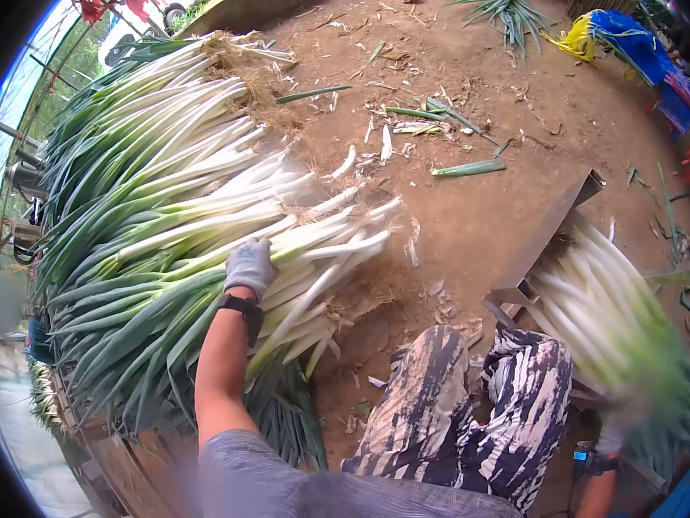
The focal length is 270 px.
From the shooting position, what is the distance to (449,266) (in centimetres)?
68.5

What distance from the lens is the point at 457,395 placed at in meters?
0.34

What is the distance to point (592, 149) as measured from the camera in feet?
1.87

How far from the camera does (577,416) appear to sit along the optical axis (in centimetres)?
46.1

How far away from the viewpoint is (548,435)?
223 millimetres

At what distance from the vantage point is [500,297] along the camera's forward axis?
0.45 metres

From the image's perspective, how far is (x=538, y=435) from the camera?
22.7cm

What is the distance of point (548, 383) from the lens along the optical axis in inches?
9.51

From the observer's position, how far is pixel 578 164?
578 mm
